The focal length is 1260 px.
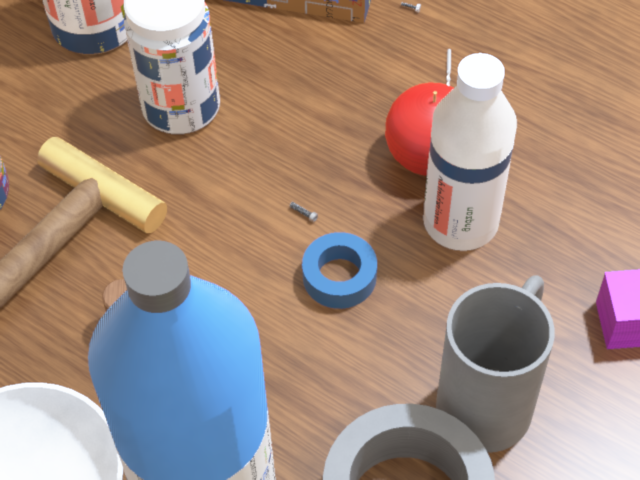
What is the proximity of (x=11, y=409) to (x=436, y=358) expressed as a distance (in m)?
0.299

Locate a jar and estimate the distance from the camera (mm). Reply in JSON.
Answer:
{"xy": [173, 62], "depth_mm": 946}

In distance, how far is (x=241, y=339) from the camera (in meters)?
0.631

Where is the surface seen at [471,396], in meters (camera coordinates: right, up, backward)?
(0.096, -0.100, -0.803)

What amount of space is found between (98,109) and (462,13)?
0.322 m

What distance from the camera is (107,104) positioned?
1041mm

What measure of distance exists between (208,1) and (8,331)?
0.355 metres

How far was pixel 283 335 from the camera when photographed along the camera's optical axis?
91.7 cm

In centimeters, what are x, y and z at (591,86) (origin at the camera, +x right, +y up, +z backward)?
(22.4, 12.7, -104.4)

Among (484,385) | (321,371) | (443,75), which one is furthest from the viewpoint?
(443,75)

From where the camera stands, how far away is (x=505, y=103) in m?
0.854

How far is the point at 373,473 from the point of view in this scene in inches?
33.70

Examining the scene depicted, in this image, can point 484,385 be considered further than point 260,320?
No

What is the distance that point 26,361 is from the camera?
0.908 m

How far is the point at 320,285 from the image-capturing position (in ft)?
3.011

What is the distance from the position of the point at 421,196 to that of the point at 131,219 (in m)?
0.224

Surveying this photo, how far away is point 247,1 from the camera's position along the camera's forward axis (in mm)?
1098

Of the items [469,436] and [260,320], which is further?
[260,320]
